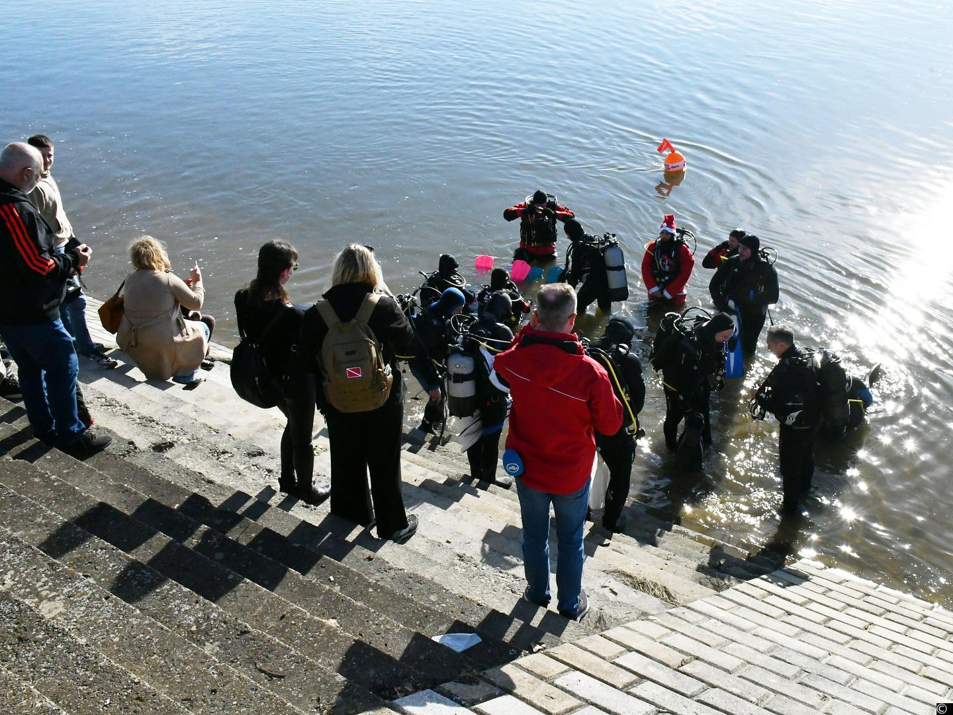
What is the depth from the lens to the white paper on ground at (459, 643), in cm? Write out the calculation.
Opposite edges: (433, 640), (481, 640)
Physical size across the view ~ 20.3 cm
Size in the image = 481 - 433 = 48 px
Focal length ~ 770 px
Distance from the camera = focal length * physical size / size in the image = 770 * 20.3 / 48 = 325.6 cm
